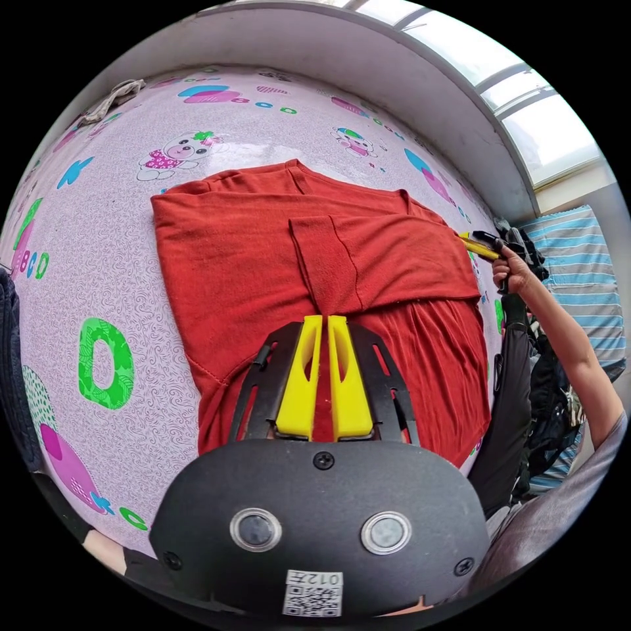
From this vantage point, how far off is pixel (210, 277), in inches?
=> 5.8
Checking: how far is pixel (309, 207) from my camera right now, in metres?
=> 0.202
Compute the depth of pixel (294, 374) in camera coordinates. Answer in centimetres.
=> 8.2
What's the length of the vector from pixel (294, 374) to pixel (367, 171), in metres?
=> 0.390
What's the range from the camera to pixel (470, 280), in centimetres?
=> 35.1
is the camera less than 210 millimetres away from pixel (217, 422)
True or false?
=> true
